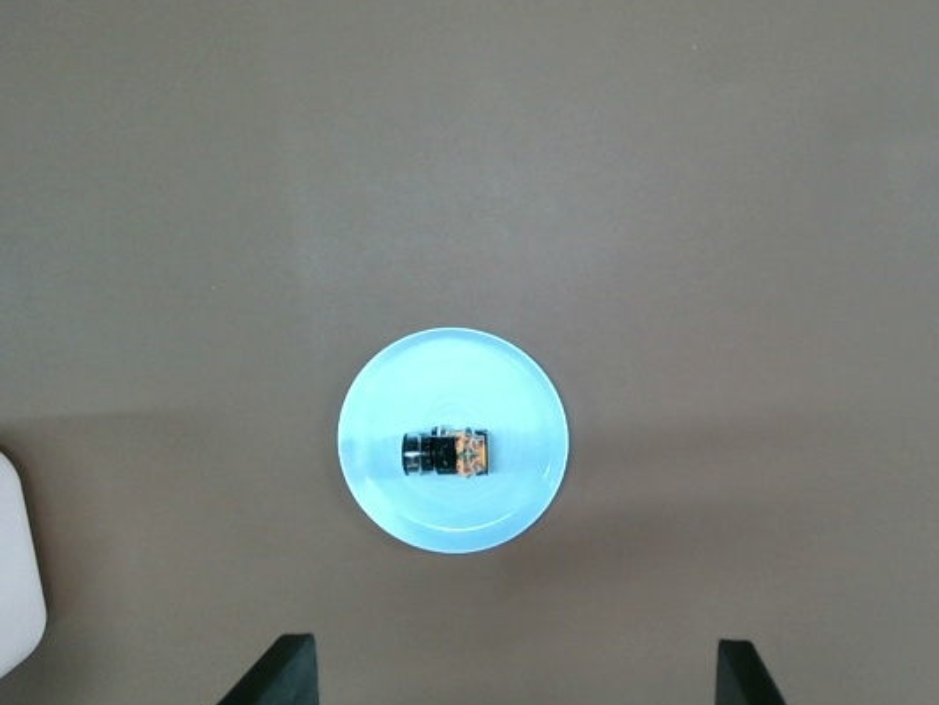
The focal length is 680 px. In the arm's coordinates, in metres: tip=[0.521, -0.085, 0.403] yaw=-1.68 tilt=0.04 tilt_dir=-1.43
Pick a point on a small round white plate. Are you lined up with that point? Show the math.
Small round white plate: at (441, 378)
Going straight down, the gripper lands at: (533, 429)
Offset right in the image ≈ -0.073 m
Offset up in the image ≈ 0.042 m
Image right, in the arm's axes = (cos(yaw), sin(yaw)) = (cos(-1.68), sin(-1.68)) = (-0.109, -0.994)
Image up, in the arm's axes = (-sin(yaw), cos(yaw)) = (0.994, -0.109)
Move = offset right · image right + offset up · image up = -0.073 · (-0.109, -0.994) + 0.042 · (0.994, -0.109) = (0.050, 0.068) m
New position = tip + move = (0.521, -0.085) + (0.050, 0.068) = (0.571, -0.017) m
Distance to move = √(0.050² + 0.068²) = 0.084 m
Lined up (within 0.02 m)? 0.084 ≥ 0.02, so no
